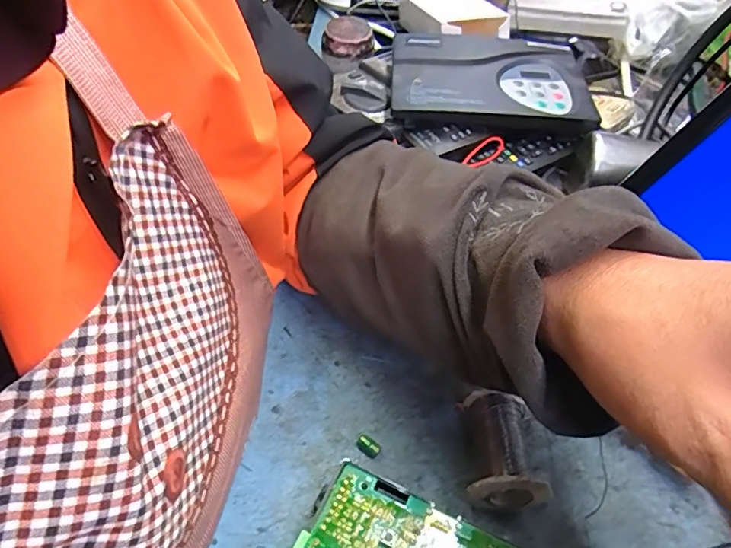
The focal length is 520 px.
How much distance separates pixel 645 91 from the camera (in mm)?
641

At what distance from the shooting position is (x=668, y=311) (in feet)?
0.526

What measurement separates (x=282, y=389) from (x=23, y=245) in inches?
8.41

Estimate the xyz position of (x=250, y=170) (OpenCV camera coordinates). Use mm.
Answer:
(-57, -52, 258)

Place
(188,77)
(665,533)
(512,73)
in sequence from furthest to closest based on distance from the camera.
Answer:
1. (512,73)
2. (665,533)
3. (188,77)

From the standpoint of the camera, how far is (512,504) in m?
0.298

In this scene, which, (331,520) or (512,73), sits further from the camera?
(512,73)

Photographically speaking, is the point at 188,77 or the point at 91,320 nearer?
the point at 91,320

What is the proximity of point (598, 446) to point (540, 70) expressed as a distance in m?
0.391

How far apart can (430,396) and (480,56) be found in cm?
39.3

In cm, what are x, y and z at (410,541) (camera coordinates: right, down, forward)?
(2.0, 12.0, 23.1)

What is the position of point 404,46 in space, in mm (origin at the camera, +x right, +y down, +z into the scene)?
(43, -247, 560)

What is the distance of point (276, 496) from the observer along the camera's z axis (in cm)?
29.0

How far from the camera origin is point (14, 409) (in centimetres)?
12.9

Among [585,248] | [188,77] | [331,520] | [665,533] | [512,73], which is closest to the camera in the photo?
[585,248]

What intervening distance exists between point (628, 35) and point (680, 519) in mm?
619

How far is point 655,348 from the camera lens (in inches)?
6.29

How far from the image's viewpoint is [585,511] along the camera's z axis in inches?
11.87

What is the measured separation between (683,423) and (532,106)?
0.413 meters

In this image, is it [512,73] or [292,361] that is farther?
[512,73]

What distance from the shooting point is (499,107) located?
494 millimetres

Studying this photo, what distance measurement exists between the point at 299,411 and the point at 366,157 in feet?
0.536

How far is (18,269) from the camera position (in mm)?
142
